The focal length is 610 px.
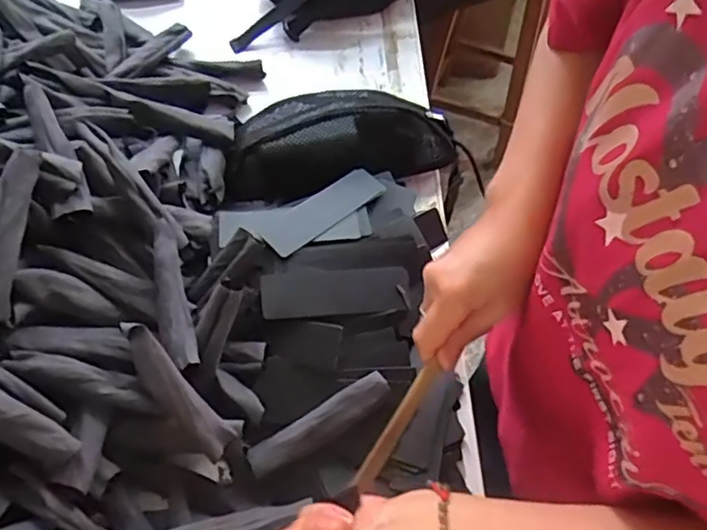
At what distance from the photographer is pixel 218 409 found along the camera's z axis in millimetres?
581

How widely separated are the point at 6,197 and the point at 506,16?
154.0cm

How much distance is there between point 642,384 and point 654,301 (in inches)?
1.75

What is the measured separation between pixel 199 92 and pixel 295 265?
0.321 metres

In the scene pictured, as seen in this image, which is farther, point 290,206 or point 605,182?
point 290,206

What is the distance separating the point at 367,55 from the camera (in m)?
0.889

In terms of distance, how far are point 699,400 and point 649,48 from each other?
163mm

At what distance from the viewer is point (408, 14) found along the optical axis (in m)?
0.934

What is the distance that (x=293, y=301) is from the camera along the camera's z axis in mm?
626

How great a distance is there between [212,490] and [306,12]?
0.658 m

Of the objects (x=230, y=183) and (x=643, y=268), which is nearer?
(x=643, y=268)

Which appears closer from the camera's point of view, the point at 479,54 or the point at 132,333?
the point at 132,333

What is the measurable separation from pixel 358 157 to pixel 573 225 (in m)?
0.453

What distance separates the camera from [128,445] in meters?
0.574

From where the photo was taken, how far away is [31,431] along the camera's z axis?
48.6 centimetres

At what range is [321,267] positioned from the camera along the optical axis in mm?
643

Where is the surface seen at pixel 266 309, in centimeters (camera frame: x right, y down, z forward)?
(-8.8, 4.5, 62.0)

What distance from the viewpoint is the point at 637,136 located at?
0.289m

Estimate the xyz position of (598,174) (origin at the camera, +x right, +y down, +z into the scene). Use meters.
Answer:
(0.126, -0.047, 0.315)

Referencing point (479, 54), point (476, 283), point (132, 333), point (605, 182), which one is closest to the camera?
point (605, 182)

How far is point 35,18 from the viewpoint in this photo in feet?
2.771

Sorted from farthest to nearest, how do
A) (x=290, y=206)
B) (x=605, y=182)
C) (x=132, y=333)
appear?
1. (x=290, y=206)
2. (x=132, y=333)
3. (x=605, y=182)

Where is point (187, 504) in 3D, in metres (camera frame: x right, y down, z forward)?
(-0.159, 0.230, 0.585)
